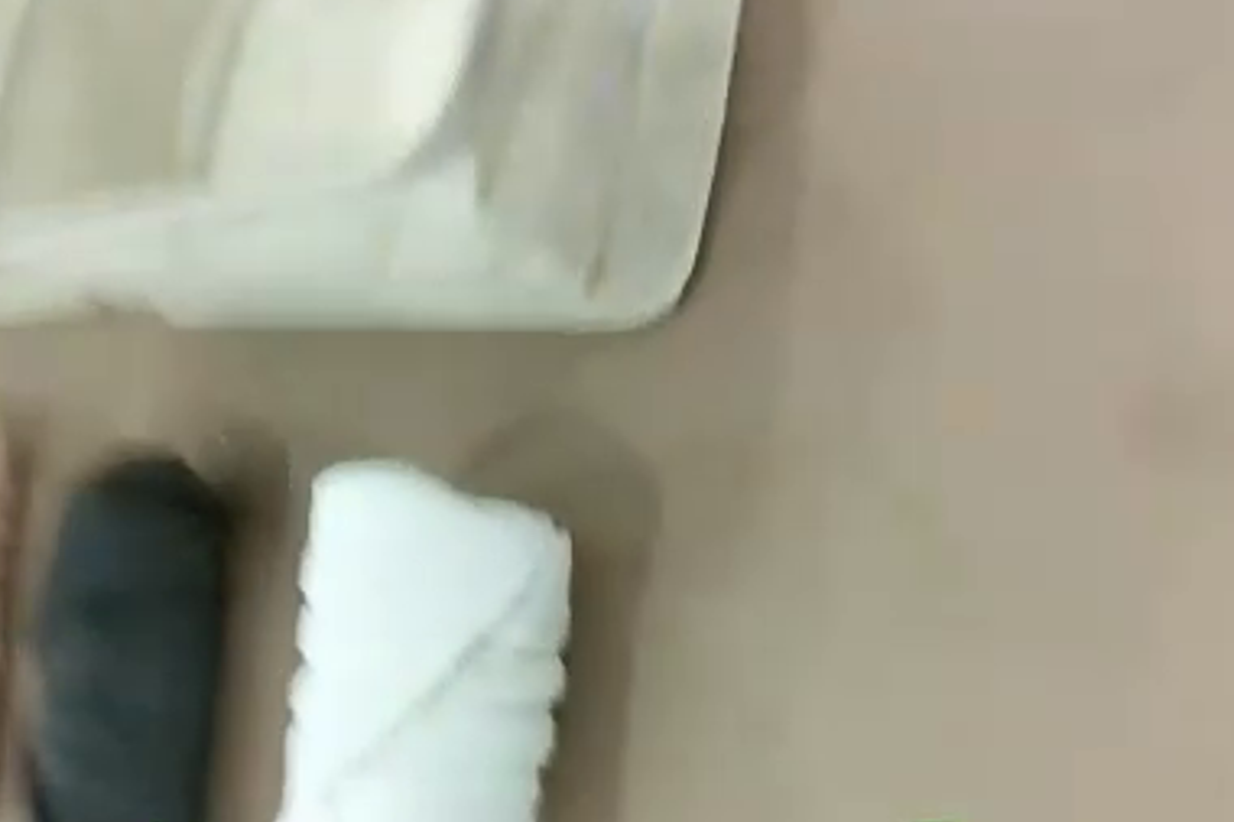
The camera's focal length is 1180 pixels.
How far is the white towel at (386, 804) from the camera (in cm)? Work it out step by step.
Actual size ≈ 7.9 cm
Edge pixels: (284, 794), (536, 819)
Apparent size = sqrt((536 - 284)^2 + (819 - 794)^2) = 253 px
Depth = focal length * actual size / apparent size = 1180 * 7.9 / 253 = 36.8 cm
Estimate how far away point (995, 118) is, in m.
0.329
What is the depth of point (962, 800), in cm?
32.5
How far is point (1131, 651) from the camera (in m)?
0.304
